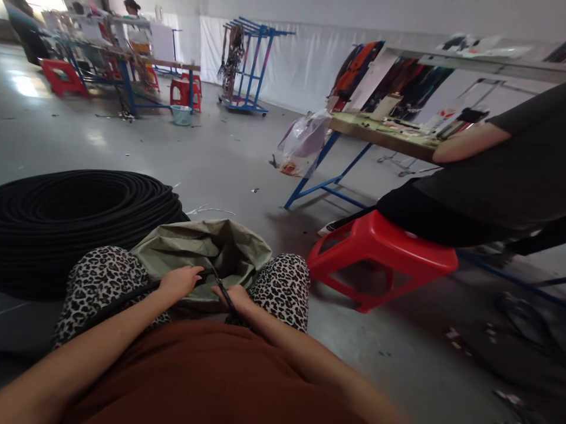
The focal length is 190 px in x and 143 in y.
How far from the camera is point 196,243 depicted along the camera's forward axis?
699 millimetres

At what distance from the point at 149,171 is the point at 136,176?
69.9 centimetres

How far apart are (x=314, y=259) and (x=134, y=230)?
0.803 m

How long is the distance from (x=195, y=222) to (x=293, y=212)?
0.876 metres

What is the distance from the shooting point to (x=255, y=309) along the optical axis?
37.9cm

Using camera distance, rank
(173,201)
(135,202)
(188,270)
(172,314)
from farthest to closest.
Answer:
(173,201), (135,202), (172,314), (188,270)

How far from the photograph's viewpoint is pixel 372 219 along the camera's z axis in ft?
2.718

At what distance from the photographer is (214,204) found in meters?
1.248

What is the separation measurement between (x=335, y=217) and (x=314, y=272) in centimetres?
76.7

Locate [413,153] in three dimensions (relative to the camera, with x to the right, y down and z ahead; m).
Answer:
(0.479, -0.297, 0.820)

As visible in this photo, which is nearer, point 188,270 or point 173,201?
point 188,270

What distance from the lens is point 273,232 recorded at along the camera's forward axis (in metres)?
1.215

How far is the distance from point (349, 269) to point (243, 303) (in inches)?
39.41

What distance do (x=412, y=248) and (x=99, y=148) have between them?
7.227 feet

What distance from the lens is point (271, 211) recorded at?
137.5 centimetres

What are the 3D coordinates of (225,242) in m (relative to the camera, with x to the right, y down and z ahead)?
(-0.270, 0.191, 0.837)

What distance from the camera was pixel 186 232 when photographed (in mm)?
748

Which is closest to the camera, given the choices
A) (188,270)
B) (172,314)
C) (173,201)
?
(188,270)

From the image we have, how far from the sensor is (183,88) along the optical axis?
2.359m

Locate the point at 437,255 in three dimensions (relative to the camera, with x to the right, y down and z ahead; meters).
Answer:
(0.500, 0.192, 0.743)

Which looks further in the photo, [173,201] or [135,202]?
[173,201]

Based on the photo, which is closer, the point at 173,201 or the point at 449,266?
the point at 449,266

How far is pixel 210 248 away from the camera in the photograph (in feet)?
2.502
